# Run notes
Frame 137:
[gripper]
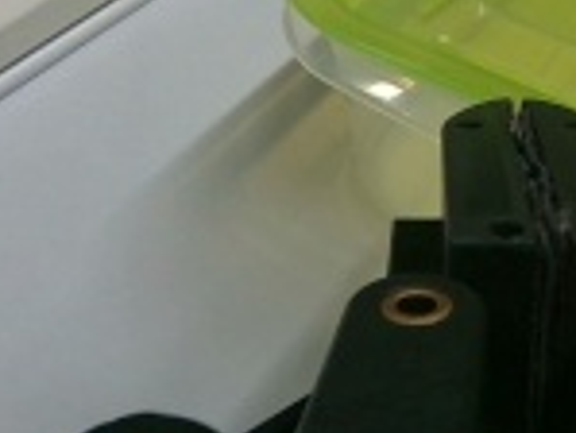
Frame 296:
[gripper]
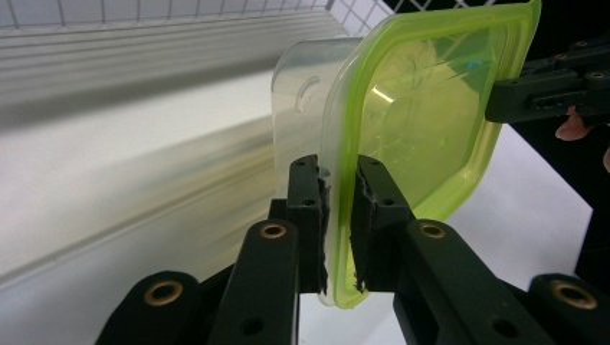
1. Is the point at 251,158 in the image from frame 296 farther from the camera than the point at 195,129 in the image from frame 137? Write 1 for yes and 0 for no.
1
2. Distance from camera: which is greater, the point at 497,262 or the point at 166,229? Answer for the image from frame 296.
The point at 497,262
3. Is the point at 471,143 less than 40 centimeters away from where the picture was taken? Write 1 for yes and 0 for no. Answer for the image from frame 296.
1
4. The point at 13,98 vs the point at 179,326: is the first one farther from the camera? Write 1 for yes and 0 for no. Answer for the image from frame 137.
1
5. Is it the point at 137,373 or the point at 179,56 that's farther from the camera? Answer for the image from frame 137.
The point at 179,56
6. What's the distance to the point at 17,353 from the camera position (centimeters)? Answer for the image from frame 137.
About 14.4 centimeters
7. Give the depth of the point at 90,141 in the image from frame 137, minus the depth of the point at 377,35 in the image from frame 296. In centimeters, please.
9.0 centimeters
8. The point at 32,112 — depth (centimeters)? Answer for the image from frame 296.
About 17.7 centimeters
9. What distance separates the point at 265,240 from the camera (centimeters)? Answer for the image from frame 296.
About 6.8 centimeters
